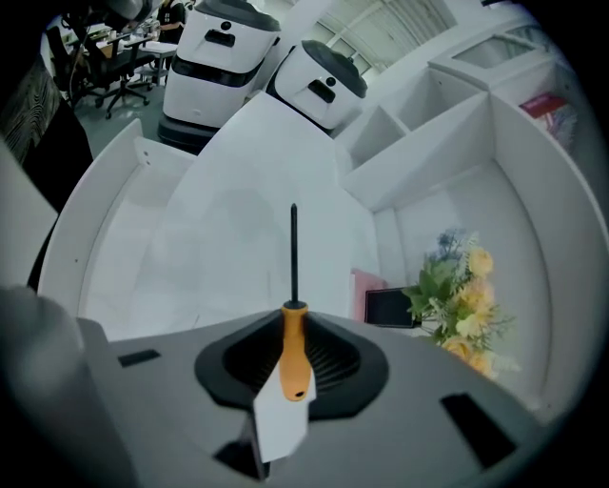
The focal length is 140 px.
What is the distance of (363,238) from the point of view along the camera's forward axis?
438mm

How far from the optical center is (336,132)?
2.899ft

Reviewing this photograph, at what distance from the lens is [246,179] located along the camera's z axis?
0.258 metres

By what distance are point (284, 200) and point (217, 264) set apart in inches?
7.21

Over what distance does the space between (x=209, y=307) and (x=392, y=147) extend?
523mm

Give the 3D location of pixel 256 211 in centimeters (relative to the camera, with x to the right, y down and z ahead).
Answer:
(-7.3, -5.7, 25.2)

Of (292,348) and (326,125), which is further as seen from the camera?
(326,125)

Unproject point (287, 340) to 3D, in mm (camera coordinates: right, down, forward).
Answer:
(-7, 82, 106)

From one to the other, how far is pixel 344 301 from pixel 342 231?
183mm

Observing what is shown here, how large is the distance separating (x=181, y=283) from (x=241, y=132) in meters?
0.338

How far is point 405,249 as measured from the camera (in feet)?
1.391

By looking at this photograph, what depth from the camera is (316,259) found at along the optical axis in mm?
300

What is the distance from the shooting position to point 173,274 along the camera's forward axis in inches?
6.08

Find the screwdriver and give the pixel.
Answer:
[293, 256]

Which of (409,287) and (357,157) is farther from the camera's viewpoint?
(357,157)

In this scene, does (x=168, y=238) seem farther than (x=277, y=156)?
No

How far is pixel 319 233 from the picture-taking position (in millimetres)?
327

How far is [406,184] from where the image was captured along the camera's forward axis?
0.391 metres
